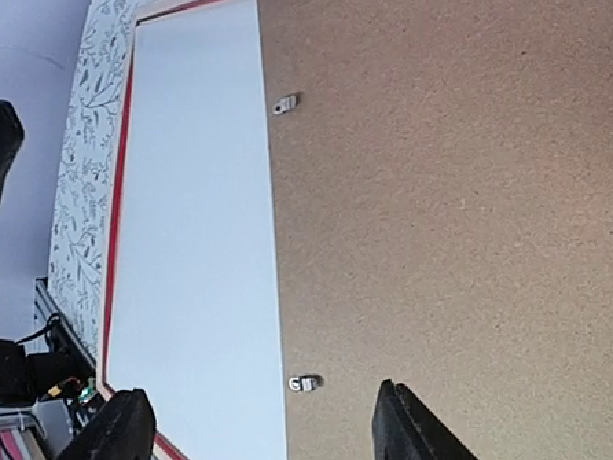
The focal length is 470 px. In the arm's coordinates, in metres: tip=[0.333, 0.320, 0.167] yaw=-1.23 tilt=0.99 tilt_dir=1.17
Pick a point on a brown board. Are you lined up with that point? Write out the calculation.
Brown board: at (476, 10)
Spot straight below the gripper: (497, 314)
Gap right in the image ≈ 0.007 m (measured in the arm's xy plane; from this camera angle, the point appears left of the landing spot)
Gap up in the image ≈ 0.144 m
Image right, in the arm's axes = (cos(yaw), sin(yaw)) = (cos(-1.23), sin(-1.23)) = (0.334, -0.942)
Image up, in the arm's axes = (-sin(yaw), cos(yaw)) = (0.942, 0.334)
Move = gap right × image right + gap up × image up = 0.007 × (0.334, -0.942) + 0.144 × (0.942, 0.334) = (0.138, 0.042) m
New position = tip + move = (0.333, 0.320) + (0.138, 0.042) = (0.471, 0.362) m
Length of the move = √(0.138² + 0.042²) = 0.144 m
Lined up (within 0.02 m)? 0.144 ≥ 0.02, so no
